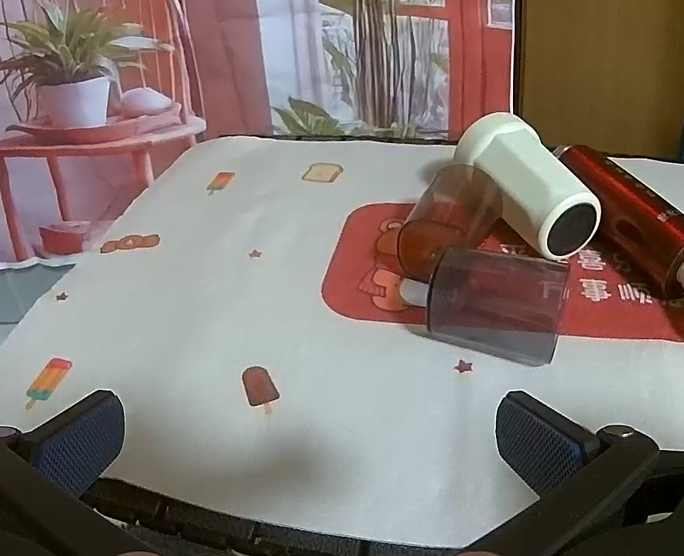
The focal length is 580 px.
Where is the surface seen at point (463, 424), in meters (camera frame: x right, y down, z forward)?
(0.077, 0.092, 0.351)

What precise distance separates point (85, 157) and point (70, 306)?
54.9 centimetres

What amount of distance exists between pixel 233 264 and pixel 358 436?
0.217 m

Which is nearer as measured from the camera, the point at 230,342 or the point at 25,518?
the point at 25,518

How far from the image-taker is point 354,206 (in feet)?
1.873

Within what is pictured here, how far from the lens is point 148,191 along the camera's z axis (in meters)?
0.631

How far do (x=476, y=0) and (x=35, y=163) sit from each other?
797 millimetres

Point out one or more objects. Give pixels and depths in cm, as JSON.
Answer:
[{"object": "dark red bottle", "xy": [635, 220], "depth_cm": 44.6}, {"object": "table mat", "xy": [318, 355], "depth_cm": 41.0}, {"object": "purple translucent cup", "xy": [496, 308], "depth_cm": 37.0}, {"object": "brown translucent cup", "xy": [446, 220], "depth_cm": 43.0}]

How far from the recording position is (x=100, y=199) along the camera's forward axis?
96.9 cm

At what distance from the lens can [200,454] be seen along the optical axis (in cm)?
34.3

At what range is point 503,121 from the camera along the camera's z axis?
51.2cm

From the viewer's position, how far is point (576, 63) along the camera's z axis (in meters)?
0.729

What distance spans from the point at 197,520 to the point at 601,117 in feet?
2.366

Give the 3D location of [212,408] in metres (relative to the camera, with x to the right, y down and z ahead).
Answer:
(-0.085, 0.087, 0.372)

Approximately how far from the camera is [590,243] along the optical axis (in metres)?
0.501

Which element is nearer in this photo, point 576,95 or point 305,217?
point 305,217

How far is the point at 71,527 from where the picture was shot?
2.58 inches

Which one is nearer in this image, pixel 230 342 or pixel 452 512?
pixel 452 512
